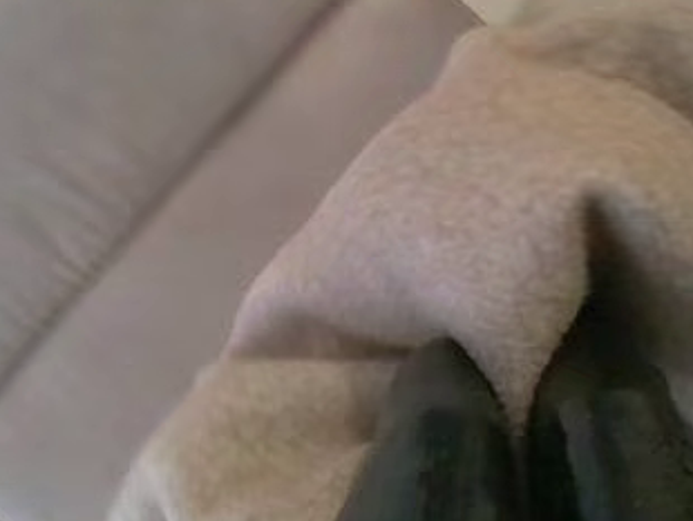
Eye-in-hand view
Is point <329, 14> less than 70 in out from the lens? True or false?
true
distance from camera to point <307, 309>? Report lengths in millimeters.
Maybe 107 mm.
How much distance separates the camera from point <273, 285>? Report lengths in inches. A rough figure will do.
Close to 4 in.
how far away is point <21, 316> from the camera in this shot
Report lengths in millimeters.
The depth is 747 mm.
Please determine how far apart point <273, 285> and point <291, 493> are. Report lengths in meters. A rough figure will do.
0.03 m or so.
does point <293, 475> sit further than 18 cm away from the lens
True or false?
false
